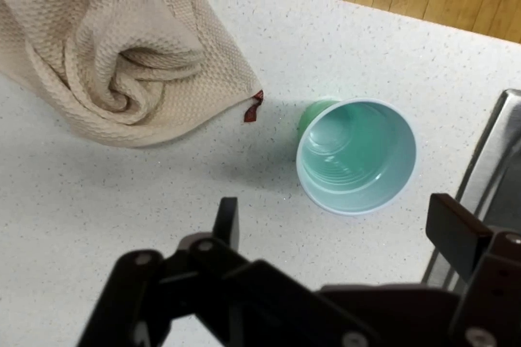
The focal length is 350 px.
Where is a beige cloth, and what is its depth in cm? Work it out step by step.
Location: (134, 63)
Edge pixels: (5, 73), (253, 73)
Apparent span = 253 − 5 = 248 px
True span ≈ 23.8 cm
Distance from the camera = focal length × true span ÷ apparent span = 350 × 23.8 ÷ 248 = 33.6 cm
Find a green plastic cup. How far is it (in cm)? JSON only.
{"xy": [357, 145], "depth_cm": 36.3}
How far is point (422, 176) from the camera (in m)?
0.40
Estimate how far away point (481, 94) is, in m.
0.37
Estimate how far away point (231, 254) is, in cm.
11.1
